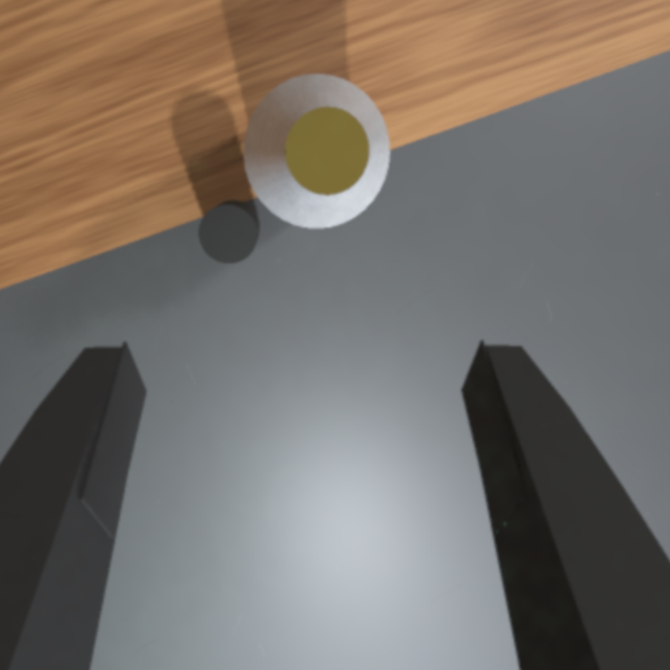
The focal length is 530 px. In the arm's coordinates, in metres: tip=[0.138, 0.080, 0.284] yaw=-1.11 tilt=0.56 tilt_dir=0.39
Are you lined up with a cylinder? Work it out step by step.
Cylinder: pixel (229, 231)
Spot straight below the gripper: (288, 220)
Error right in the picture ~ -0.039 m
Error up in the picture ~ -0.002 m
Picture right, in the arm's axes = (cos(yaw), sin(yaw)) = (cos(-1.11), sin(-1.11)) = (0.445, -0.896)
Picture up, in the arm's axes = (-sin(yaw), cos(yaw)) = (0.896, 0.445)
Move = error right * picture right + error up * picture up = -0.039 * (0.445, -0.896) + (-0.002) * (0.896, 0.445) = (-0.019, 0.034) m
Goal = tip + move = (0.138, 0.080) + (-0.019, 0.034) = (0.119, 0.114) m
Distance to move = sqrt((-0.019)**2 + 0.034**2) = 0.039 m
Lined up (within 0.02 m)? 0.039 >= 0.02, so no
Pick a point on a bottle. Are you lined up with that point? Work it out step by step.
Bottle: pixel (316, 150)
Spot straight below the gripper: (288, 220)
Error right in the picture ~ 0.008 m
Error up in the picture ~ 0.044 m
Picture right, in the arm's axes = (cos(yaw), sin(yaw)) = (cos(-1.11), sin(-1.11)) = (0.445, -0.896)
Picture up, in the arm's axes = (-sin(yaw), cos(yaw)) = (0.896, 0.445)
Move = error right * picture right + error up * picture up = 0.008 * (0.445, -0.896) + 0.044 * (0.896, 0.445) = (0.043, 0.012) m
Goal = tip + move = (0.138, 0.080) + (0.043, 0.012) = (0.181, 0.092) m
Distance to move = sqrt(0.043**2 + 0.012**2) = 0.045 m
Lined up (within 0.02 m)? 0.045 >= 0.02, so no
